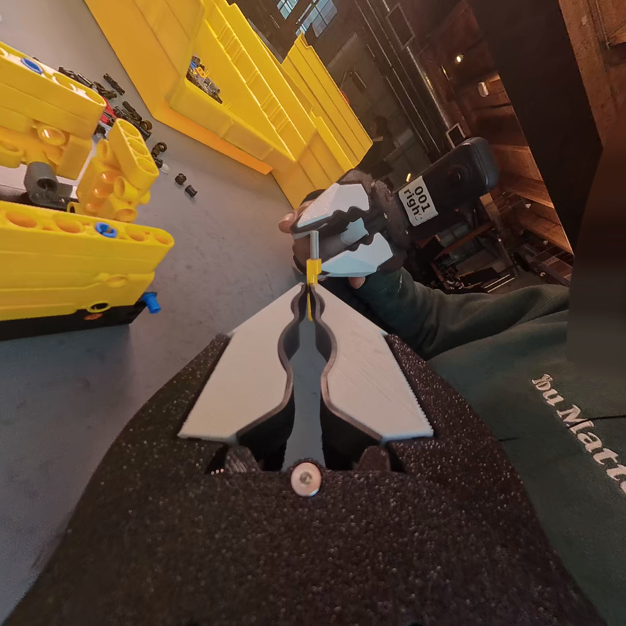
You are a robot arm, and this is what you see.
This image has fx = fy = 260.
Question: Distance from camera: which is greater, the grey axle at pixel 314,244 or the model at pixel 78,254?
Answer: grey axle

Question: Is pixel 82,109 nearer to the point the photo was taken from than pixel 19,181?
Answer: yes

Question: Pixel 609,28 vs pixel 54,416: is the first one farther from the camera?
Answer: yes

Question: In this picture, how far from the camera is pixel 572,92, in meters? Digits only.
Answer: 2.832

